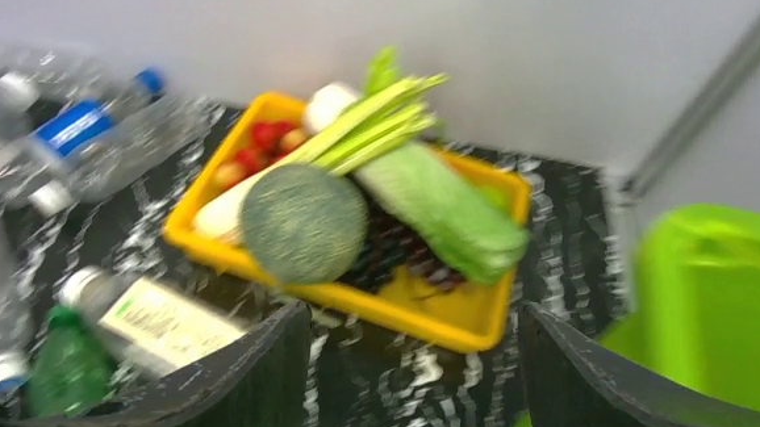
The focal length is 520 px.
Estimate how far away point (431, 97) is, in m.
0.705
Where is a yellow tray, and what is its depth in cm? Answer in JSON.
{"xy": [450, 329], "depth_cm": 53.5}
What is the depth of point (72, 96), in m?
0.670
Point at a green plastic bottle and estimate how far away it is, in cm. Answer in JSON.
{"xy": [72, 368], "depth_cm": 46.2}
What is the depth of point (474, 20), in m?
0.600
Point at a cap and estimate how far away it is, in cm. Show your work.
Location: (76, 283)
Endpoints: (61, 304), (93, 266)
Span in the image = sqrt((93 - 61)**2 + (304 - 266)**2) = 50 px
Real span ~ 4.6 cm
Depth = focal length * real span / span in the image = 520 * 4.6 / 50 = 47.8 cm
